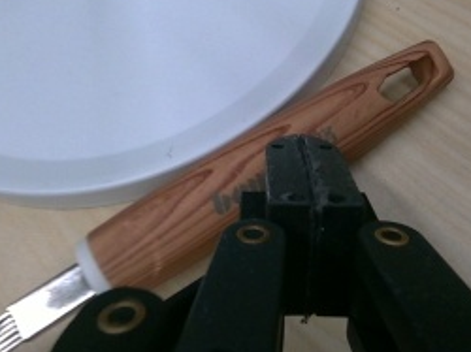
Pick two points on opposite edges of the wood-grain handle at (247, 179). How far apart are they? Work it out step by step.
Physical size ≈ 12.3 cm
Edge pixels: (98, 274), (443, 55)
Size in pixels = √((443 − 98)² + (274 − 55)²) = 409 px
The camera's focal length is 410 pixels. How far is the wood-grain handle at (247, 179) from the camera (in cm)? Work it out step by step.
Distance from the camera = focal length × physical size / size in pixels = 410 × 12.3 / 409 = 12.3 cm
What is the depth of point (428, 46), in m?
0.134
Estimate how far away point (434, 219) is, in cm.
11.9
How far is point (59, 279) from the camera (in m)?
0.124
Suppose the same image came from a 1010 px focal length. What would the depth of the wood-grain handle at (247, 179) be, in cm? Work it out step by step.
Distance from the camera = focal length × physical size / size in pixels = 1010 × 12.3 / 409 = 30.4 cm
